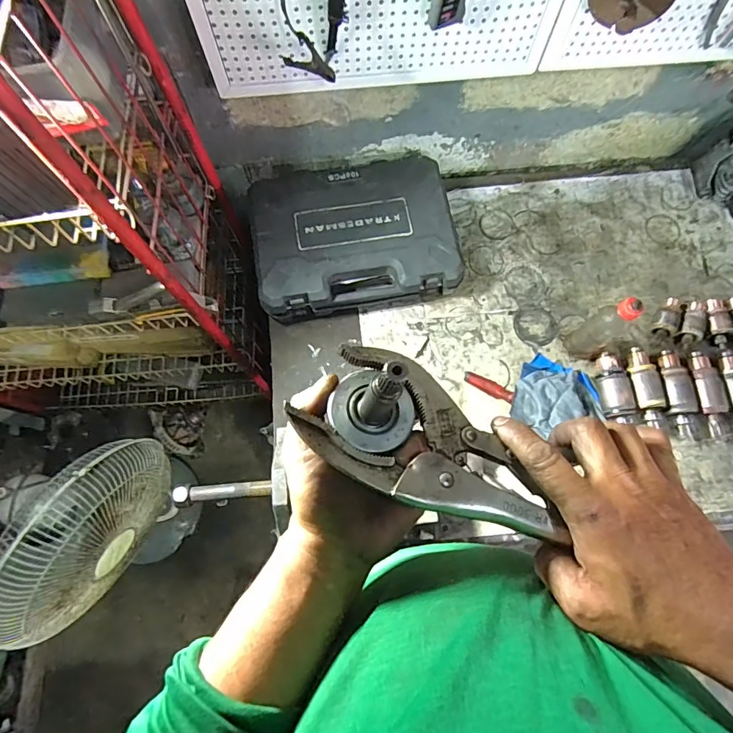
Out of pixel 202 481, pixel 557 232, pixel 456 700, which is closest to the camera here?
pixel 456 700

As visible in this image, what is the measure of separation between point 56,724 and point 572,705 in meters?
1.466

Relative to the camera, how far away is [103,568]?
871mm

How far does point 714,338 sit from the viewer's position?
836mm

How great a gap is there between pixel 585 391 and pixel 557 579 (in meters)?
0.616

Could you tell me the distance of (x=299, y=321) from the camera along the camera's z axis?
0.865 metres

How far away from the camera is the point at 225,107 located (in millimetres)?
769

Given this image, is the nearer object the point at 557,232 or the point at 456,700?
the point at 456,700

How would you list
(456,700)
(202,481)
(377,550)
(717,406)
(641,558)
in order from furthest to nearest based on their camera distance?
(202,481)
(717,406)
(377,550)
(641,558)
(456,700)

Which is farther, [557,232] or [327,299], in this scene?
[557,232]

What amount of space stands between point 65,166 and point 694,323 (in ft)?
3.199

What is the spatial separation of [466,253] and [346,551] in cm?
74.6

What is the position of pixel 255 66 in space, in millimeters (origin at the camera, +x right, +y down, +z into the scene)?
(-164, -443, 669)

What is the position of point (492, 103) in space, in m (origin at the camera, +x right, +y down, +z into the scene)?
(0.227, -0.474, 0.819)

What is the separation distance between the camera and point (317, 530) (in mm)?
292

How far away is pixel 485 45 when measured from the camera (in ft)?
2.217

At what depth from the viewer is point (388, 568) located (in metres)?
0.361

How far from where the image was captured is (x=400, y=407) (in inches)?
12.24

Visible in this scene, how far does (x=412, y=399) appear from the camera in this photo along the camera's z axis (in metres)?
0.315

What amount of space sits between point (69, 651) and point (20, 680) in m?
0.117

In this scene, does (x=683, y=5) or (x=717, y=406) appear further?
(x=717, y=406)

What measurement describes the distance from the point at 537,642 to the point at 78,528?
0.784m

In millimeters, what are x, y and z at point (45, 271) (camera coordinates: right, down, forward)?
(-534, -158, 754)
